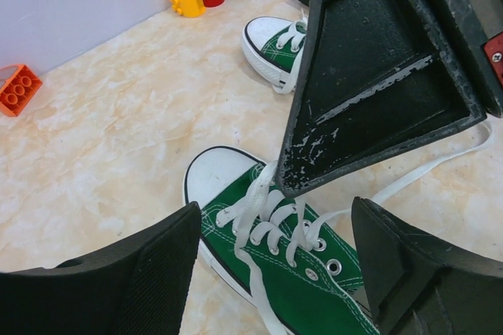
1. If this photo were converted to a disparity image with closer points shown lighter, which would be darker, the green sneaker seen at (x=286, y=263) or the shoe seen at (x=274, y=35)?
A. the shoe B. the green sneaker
A
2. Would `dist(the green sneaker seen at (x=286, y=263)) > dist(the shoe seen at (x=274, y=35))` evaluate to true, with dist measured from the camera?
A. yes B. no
B
